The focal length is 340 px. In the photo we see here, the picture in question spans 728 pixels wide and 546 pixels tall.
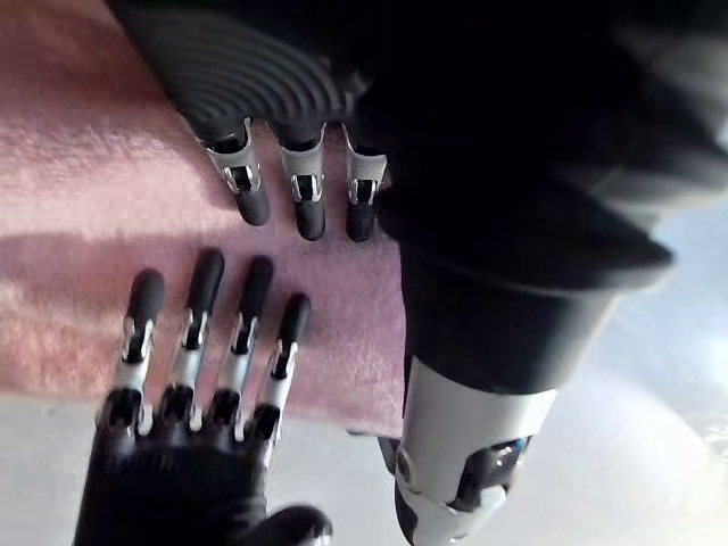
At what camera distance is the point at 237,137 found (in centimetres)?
11.1

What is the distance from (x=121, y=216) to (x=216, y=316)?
5.8 centimetres

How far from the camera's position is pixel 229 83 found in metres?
0.093

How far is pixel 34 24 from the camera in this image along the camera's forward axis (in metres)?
0.112

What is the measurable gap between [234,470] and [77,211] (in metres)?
0.126

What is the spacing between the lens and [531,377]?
9.5 centimetres

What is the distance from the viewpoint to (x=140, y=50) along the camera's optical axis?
0.086 meters

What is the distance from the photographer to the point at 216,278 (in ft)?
0.510

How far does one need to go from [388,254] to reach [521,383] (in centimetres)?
8.5

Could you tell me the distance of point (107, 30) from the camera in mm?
116

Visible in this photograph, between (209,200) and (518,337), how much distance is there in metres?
0.133

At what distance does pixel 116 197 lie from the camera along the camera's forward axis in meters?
0.145

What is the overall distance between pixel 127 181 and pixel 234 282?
0.059 m

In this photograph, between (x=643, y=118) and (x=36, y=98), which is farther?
(x=36, y=98)

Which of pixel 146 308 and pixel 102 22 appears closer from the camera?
pixel 102 22

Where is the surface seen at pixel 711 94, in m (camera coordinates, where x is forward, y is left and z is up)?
(0.078, -0.078, 0.043)

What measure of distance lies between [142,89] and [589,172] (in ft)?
0.488

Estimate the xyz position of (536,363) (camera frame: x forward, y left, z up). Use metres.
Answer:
(0.094, -0.044, -0.022)

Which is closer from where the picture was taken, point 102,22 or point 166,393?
point 102,22

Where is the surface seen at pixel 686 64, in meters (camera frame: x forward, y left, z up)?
(0.074, -0.069, 0.048)

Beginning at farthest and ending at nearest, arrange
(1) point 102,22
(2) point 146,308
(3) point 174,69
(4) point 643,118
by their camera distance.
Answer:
1. (2) point 146,308
2. (1) point 102,22
3. (3) point 174,69
4. (4) point 643,118

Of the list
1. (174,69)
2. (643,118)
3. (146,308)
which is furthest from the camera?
(146,308)

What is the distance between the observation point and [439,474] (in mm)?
113
